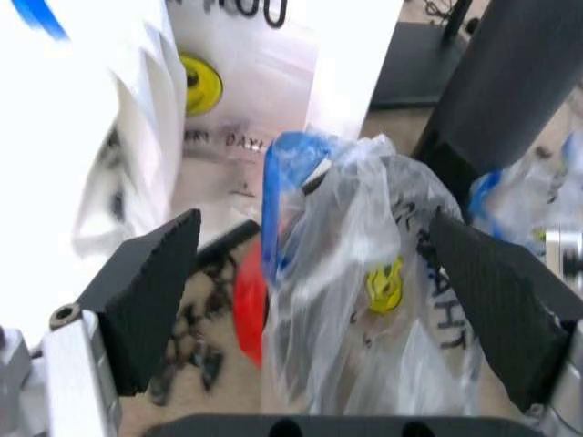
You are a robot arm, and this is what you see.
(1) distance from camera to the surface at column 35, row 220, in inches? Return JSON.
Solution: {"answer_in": 13.9}
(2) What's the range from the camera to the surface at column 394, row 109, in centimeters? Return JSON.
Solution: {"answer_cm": 108.5}
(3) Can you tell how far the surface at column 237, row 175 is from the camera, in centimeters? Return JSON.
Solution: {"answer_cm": 44.4}
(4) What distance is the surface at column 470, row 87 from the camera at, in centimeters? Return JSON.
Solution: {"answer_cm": 68.1}
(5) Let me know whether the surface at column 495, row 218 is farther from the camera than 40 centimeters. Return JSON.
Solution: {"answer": true}
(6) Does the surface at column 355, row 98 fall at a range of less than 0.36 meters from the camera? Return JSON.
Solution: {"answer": false}
